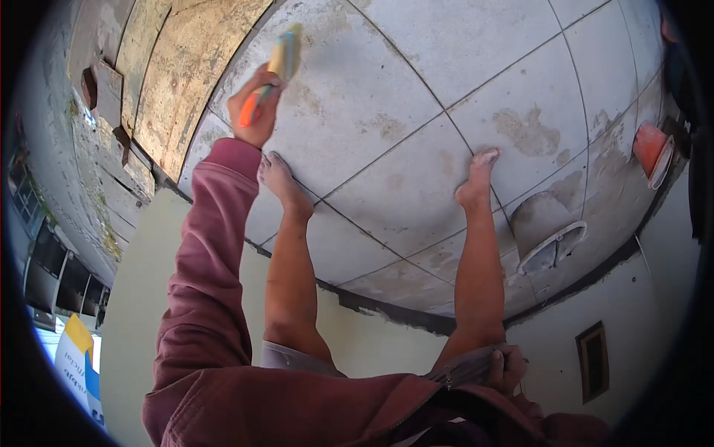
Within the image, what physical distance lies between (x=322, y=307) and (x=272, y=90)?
32.35 inches

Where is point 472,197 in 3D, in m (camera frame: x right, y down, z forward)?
(0.287, 0.023, 0.520)

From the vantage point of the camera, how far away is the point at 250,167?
266mm

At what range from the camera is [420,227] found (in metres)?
0.70

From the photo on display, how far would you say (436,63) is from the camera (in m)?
0.39

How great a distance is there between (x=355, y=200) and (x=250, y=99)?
1.456 feet

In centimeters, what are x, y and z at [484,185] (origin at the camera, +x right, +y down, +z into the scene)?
(30.3, -0.6, 48.7)

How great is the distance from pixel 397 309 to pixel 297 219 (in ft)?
3.33

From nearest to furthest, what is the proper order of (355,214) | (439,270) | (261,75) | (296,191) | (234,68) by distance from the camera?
1. (261,75)
2. (234,68)
3. (296,191)
4. (355,214)
5. (439,270)

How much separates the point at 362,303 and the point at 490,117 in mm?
1001

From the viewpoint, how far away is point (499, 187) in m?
0.57

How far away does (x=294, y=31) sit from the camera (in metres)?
0.28

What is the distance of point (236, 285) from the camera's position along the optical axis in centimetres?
22.0

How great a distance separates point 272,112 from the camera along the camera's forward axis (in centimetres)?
27.6

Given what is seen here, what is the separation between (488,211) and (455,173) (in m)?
0.13

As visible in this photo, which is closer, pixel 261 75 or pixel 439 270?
pixel 261 75

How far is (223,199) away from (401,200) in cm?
48.5

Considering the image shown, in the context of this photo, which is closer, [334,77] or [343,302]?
[334,77]

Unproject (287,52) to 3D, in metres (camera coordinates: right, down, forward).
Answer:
(-0.105, -0.204, 0.287)

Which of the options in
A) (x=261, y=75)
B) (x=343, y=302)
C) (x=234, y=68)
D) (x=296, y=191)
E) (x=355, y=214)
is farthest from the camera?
(x=343, y=302)

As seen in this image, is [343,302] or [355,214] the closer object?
[355,214]

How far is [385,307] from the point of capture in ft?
3.82

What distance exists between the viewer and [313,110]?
470mm
